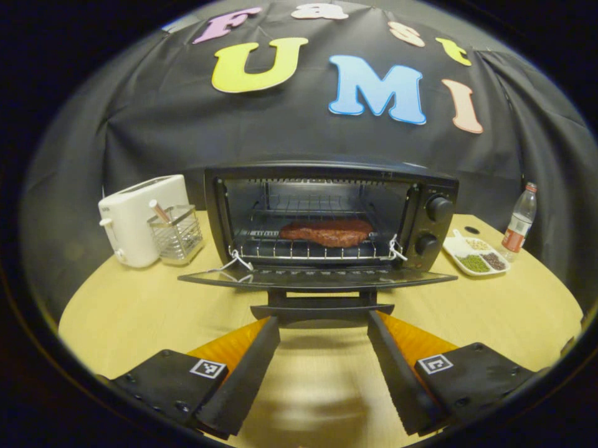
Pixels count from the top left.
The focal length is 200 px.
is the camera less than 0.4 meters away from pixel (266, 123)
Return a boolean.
False
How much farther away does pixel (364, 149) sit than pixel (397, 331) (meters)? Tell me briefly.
Just about 0.491 meters.
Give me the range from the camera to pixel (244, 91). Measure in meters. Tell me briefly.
Around 0.495 meters.
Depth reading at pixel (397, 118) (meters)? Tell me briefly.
It's roughly 0.537 meters from the lens.
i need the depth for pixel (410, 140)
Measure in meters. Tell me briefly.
That's 0.562 meters.
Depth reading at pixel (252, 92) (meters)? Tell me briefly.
It's roughly 0.501 meters from the lens.
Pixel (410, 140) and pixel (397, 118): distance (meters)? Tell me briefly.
0.104 meters or so.
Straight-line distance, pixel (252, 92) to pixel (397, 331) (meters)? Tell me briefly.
I'd say 0.728 meters.
